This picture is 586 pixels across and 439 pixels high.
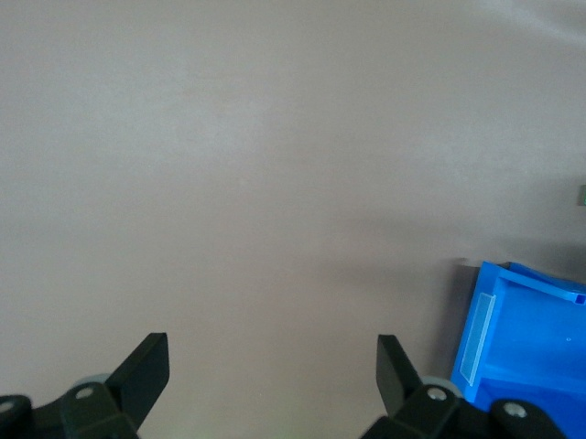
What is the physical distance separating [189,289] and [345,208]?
0.969ft

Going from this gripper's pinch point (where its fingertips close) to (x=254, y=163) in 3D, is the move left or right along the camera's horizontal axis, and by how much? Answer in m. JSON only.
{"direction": "left", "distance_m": 0.056}

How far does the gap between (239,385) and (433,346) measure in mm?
343

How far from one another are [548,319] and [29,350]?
0.888m

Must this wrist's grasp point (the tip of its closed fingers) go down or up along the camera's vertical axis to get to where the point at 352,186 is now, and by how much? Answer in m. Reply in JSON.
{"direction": "up", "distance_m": 0.122}

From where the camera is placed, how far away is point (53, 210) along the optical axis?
58.1 cm

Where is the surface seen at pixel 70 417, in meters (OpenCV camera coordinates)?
(-0.062, 0.053, 0.097)

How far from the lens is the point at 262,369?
0.617 m

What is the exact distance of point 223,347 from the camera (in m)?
0.612

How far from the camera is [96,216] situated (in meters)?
0.581

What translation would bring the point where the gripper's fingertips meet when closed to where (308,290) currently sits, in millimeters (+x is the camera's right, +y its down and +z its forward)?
(31, 50, 431)

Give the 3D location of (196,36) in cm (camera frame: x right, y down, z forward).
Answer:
(-15.2, -28.6, 53.8)

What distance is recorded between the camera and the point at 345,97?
0.550m

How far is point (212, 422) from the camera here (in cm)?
63.5

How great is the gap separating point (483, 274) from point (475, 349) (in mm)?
121

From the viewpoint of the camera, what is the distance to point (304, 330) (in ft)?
1.985

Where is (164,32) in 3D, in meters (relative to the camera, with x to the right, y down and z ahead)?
(-0.201, -0.292, 0.537)

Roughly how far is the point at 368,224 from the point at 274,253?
161 mm

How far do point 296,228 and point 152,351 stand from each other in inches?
17.73

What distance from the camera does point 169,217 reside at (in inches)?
22.86

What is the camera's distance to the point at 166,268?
0.594 m

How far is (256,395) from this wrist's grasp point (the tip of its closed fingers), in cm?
52.4
